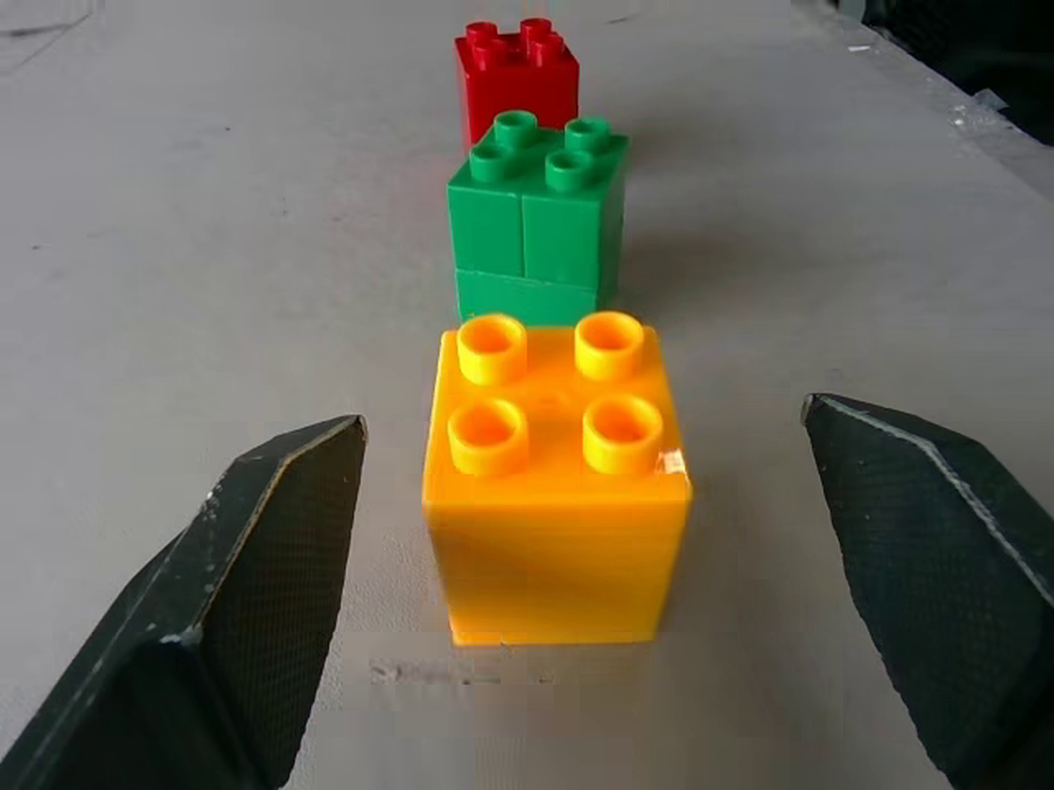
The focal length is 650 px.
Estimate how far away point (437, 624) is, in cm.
10.2
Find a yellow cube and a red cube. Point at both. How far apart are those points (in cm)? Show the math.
Yellow cube: at (557, 486), depth ≈ 8.0 cm
Red cube: at (524, 69), depth ≈ 17.4 cm
Gap in the image plane ≈ 9.9 cm
Depth gap = 17.4 − 8.0 = 9.4 cm
Straight-line distance = √(gap in the image plane² + depth gap²) = √(9.9² + 9.4²) = 13.7 cm
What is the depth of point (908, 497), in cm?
7.5
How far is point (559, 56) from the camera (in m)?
0.177
